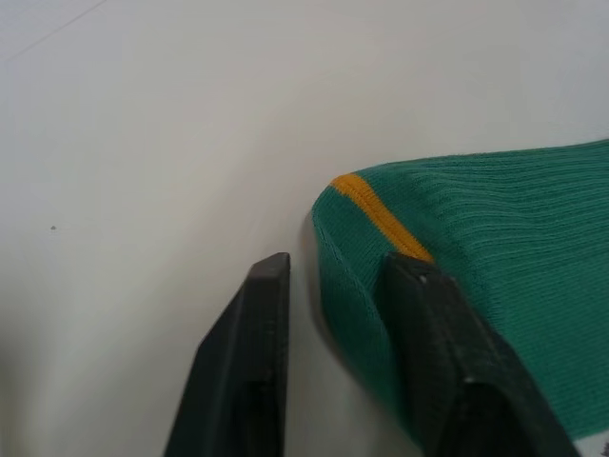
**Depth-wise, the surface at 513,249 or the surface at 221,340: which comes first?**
It's the surface at 221,340.

